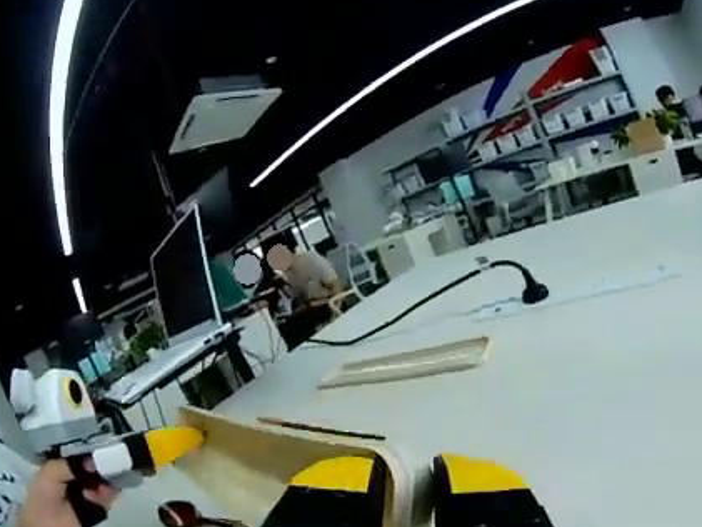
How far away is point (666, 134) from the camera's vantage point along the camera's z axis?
1801mm

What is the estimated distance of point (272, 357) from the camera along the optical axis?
6.815 ft

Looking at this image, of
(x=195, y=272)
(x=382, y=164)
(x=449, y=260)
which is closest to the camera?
(x=195, y=272)

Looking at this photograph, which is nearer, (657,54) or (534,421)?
(534,421)

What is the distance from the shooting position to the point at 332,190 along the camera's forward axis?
6330mm

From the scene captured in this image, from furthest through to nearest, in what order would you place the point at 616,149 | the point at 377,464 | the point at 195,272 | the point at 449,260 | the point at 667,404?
the point at 616,149 > the point at 449,260 > the point at 195,272 > the point at 667,404 > the point at 377,464

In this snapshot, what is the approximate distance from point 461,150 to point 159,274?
367.0 cm

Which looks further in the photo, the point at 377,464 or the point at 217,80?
the point at 217,80

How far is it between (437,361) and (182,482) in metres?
0.353

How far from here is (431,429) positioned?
0.254 metres

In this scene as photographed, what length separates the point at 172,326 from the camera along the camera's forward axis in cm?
78.8

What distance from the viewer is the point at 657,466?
0.102 meters

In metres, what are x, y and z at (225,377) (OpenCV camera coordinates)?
(-0.871, 0.744, 2.194)

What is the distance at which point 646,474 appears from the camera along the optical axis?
103 mm

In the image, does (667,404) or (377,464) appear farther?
(667,404)

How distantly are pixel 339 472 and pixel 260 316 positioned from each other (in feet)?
7.036

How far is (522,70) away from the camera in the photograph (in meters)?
4.081

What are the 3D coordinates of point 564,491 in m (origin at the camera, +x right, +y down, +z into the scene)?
(0.107, 0.119, 0.129)

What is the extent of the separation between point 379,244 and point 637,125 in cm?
268.3

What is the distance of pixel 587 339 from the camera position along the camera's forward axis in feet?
0.841

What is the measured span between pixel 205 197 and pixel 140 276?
165.42 inches

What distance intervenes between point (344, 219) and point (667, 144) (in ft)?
16.756

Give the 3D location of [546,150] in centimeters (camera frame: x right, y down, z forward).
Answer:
(256.6, -160.5, 407.5)
